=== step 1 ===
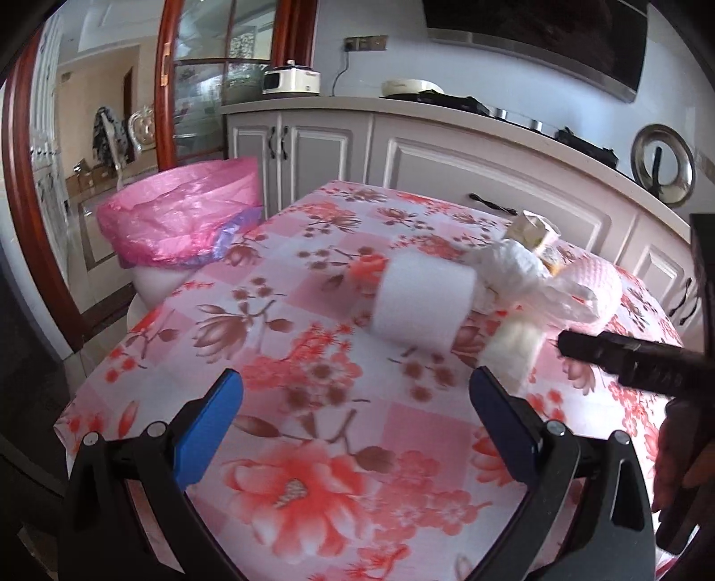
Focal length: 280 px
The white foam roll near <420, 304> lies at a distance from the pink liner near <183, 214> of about 251 millimeters.
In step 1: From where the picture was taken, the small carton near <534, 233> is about 252 millimeters away.
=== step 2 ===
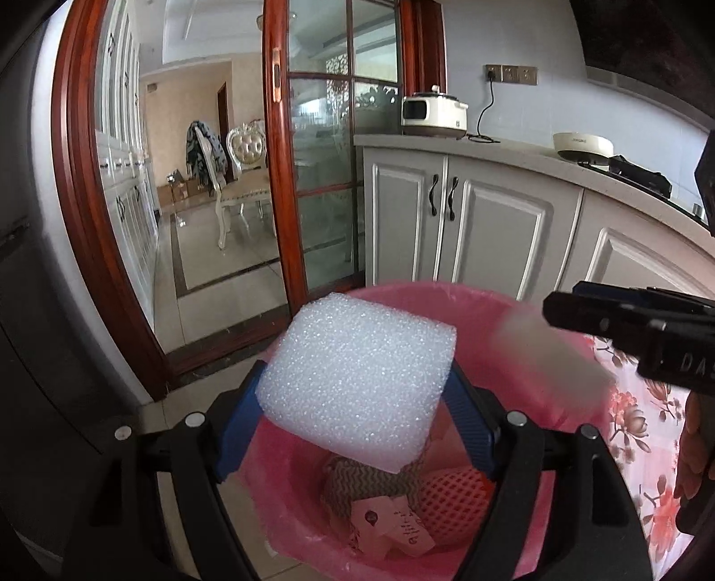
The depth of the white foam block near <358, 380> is 97 millimeters.
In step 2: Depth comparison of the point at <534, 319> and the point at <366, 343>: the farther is the point at <534, 319>.
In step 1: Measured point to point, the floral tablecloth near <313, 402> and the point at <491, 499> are 130 millimeters apart.
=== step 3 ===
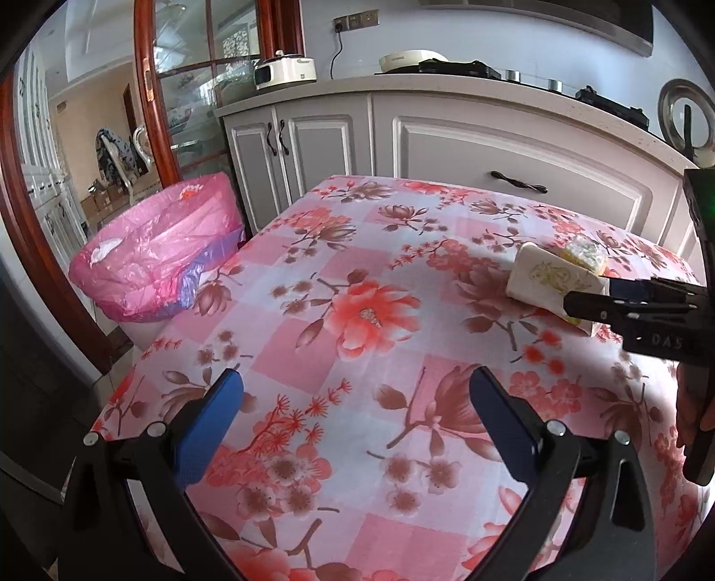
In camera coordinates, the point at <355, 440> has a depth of 144 millimeters.
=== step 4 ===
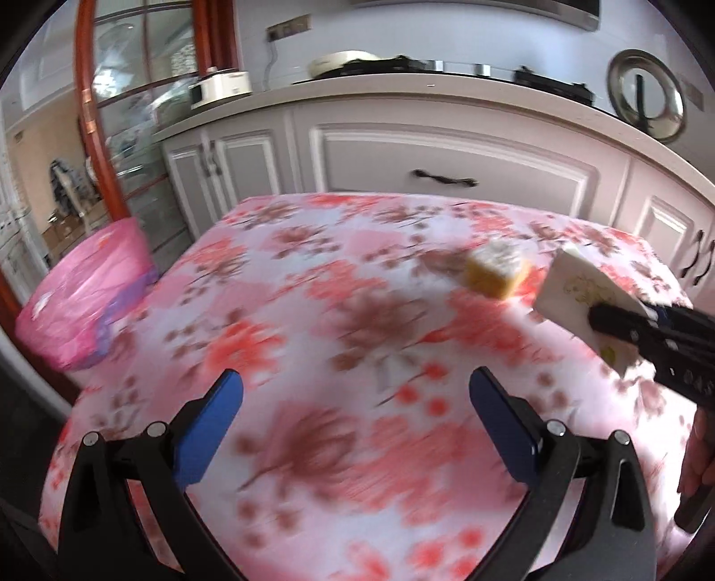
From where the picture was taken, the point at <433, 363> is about 187 millimeters away.
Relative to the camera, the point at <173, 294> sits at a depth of 269 millimeters.
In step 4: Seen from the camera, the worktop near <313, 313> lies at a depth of 233 millimeters.
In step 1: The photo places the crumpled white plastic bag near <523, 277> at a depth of 201 millimeters.
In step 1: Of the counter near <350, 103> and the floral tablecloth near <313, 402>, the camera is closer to the floral tablecloth.
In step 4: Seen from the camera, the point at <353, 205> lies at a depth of 388 millimeters.
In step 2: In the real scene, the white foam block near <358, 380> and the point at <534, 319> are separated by 179 millimeters, point to point.
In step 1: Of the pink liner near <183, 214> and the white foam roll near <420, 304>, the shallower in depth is the white foam roll.
